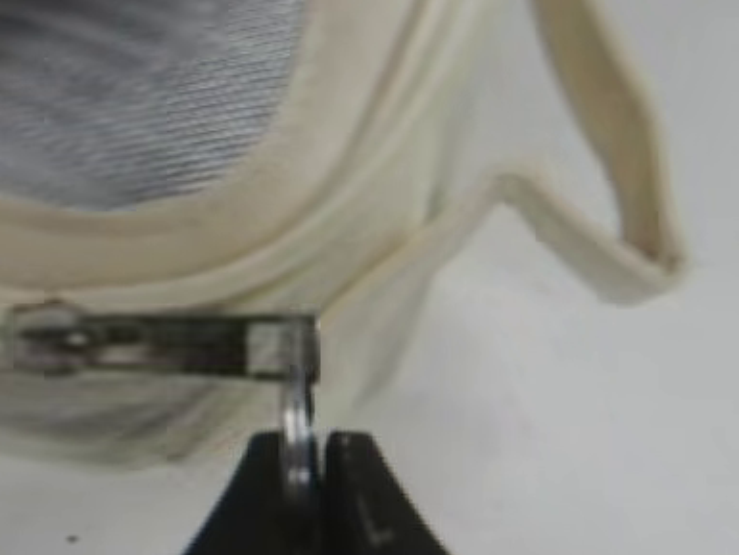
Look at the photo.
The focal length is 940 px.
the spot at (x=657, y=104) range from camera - 10.3 in.
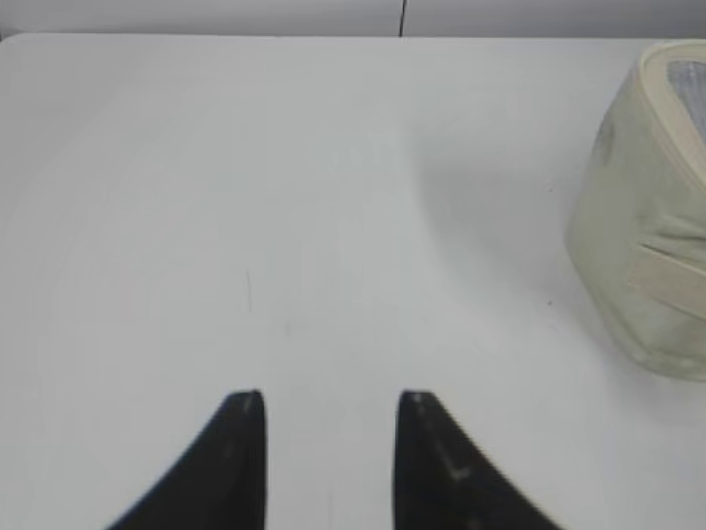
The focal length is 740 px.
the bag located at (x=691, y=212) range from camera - 15.0 in.
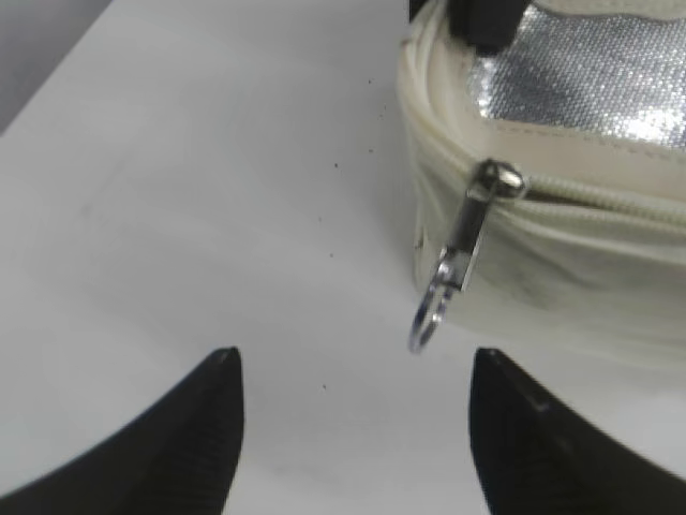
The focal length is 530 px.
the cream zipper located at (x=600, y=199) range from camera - 4.5 in.
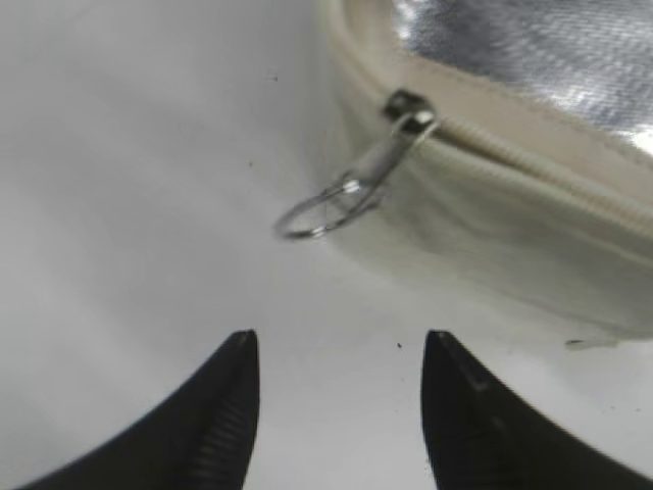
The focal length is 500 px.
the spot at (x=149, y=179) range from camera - 10.2 in.
